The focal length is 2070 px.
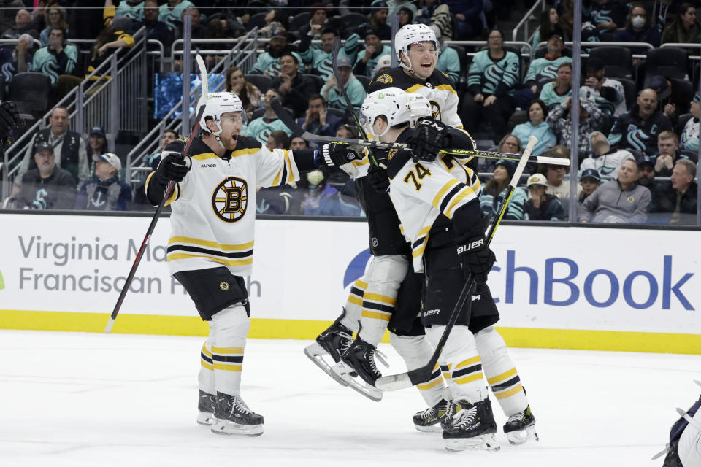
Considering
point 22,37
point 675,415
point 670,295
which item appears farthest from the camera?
point 22,37

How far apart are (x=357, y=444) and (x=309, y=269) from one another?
20.9 ft

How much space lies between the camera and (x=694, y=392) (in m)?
10.4

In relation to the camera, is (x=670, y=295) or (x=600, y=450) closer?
(x=600, y=450)

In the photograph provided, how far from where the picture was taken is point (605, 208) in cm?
1323

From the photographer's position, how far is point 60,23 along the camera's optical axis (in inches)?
610

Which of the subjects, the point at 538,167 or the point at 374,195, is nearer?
the point at 374,195

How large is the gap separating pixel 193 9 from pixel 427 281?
24.6ft

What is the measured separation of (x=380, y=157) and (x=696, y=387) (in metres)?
3.19

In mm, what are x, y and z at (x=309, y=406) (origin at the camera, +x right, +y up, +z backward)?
(-185, -778, -9297)

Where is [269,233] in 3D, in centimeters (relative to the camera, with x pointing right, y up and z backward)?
(-55, 0, -1403)

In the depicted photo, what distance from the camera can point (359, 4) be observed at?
1434 centimetres

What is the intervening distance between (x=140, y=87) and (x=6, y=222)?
140 cm

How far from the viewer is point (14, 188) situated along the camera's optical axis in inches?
575

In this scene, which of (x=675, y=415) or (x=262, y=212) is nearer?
(x=675, y=415)

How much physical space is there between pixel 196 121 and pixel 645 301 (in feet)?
17.9

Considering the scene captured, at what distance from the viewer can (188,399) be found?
9539 millimetres

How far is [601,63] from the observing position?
550 inches

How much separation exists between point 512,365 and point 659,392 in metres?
2.80

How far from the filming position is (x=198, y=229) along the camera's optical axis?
8133 millimetres

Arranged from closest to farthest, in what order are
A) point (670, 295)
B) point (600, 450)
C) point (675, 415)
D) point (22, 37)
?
point (600, 450) → point (675, 415) → point (670, 295) → point (22, 37)

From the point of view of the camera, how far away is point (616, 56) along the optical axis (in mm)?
14492

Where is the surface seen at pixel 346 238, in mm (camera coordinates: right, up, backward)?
(-27, -32, -13820)
